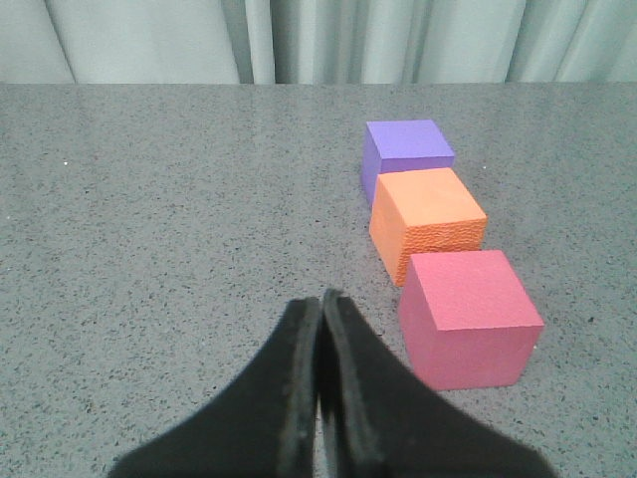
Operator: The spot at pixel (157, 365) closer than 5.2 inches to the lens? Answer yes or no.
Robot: no
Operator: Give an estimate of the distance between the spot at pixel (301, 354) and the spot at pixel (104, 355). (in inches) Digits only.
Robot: 10.3
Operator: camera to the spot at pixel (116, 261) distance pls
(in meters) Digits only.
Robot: 0.370
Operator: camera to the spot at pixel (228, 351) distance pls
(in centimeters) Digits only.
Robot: 31.2
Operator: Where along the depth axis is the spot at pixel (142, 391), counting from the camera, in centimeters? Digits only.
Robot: 28.8
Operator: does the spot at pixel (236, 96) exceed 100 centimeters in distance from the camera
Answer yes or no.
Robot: no
